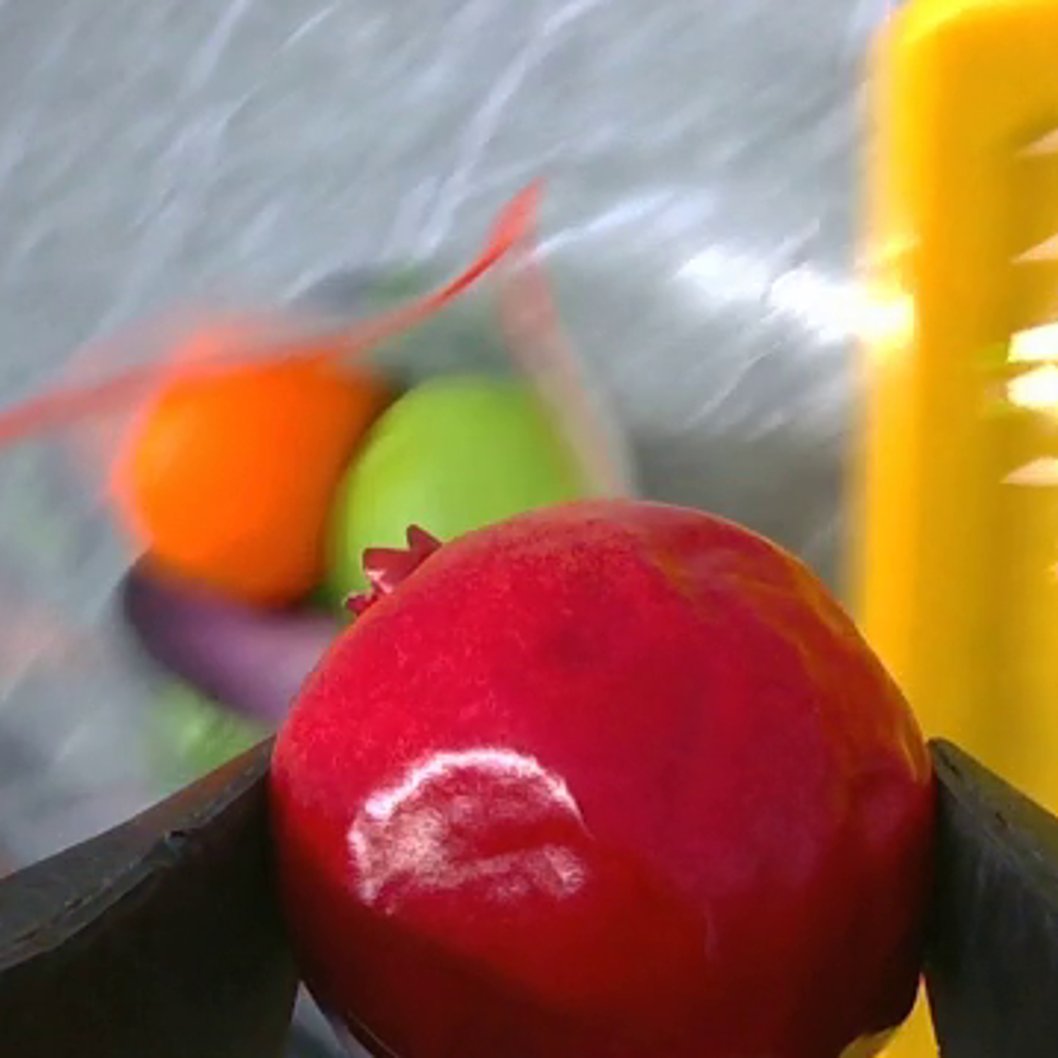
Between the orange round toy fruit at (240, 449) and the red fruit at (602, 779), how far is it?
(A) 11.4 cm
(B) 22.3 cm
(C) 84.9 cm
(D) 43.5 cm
B
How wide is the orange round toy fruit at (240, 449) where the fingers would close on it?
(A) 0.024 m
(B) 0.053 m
B
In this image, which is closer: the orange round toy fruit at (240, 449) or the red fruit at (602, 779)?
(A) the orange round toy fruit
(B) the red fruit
B
